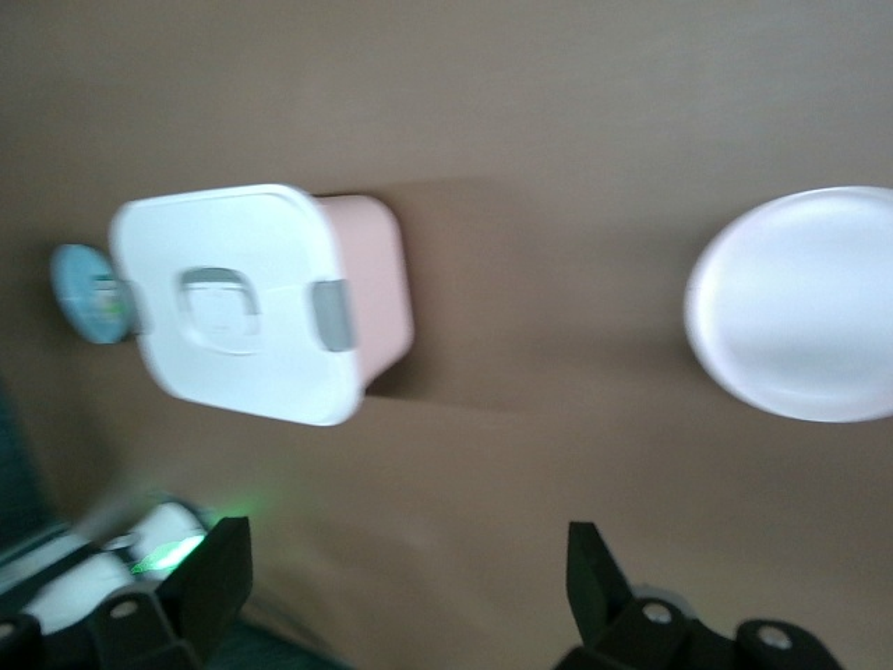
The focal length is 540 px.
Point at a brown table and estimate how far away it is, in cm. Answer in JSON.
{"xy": [558, 168], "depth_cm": 49.2}
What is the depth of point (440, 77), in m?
0.522
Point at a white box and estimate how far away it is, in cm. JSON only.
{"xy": [237, 300], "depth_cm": 54.5}
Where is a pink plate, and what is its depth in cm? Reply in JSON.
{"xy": [796, 309], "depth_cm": 43.1}
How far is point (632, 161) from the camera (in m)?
0.459
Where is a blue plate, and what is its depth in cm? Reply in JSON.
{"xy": [85, 293], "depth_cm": 97.3}
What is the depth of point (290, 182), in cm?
66.1
